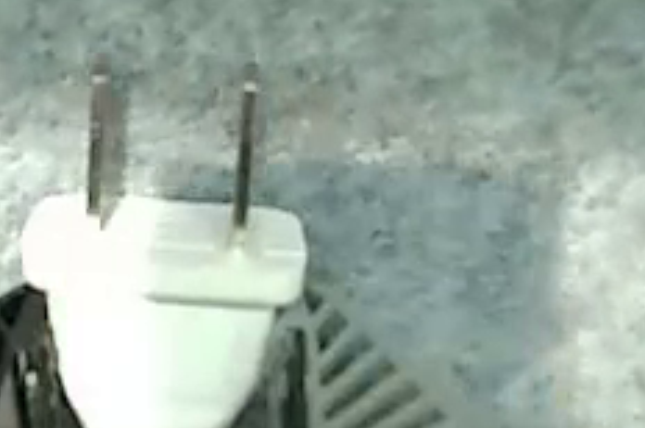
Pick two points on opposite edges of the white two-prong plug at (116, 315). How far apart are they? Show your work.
Real size ≈ 2.2 cm
Edge pixels: (32, 285), (262, 369)
Apparent size = √((262 - 32)² + (369 - 285)²) = 245 px
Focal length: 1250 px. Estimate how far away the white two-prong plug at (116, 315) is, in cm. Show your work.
Depth = focal length × real size / apparent size = 1250 × 2.2 / 245 = 11.2 cm
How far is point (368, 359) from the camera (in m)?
0.107
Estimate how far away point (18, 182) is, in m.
0.108
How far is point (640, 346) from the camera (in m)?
0.116
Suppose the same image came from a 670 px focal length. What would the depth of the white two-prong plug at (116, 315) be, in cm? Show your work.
Depth = focal length × real size / apparent size = 670 × 2.2 / 245 = 6.0 cm
